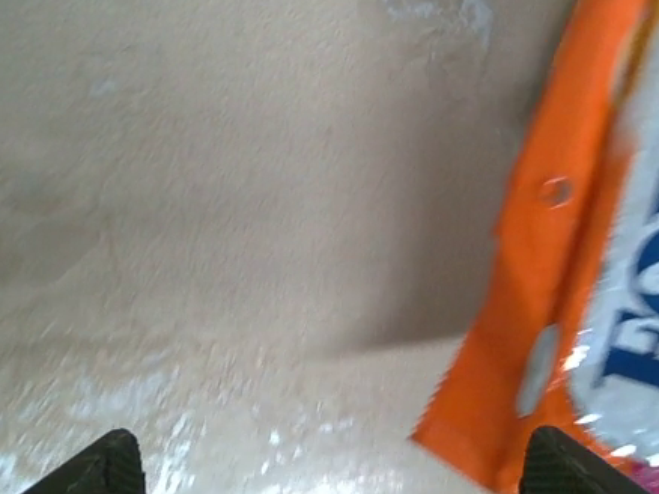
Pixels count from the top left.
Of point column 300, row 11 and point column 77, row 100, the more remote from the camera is point column 300, row 11.
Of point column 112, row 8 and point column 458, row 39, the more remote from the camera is point column 458, row 39.
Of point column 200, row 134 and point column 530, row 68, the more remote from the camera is point column 530, row 68.
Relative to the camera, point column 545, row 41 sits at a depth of twenty centimetres.
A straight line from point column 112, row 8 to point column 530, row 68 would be thirteen centimetres long.
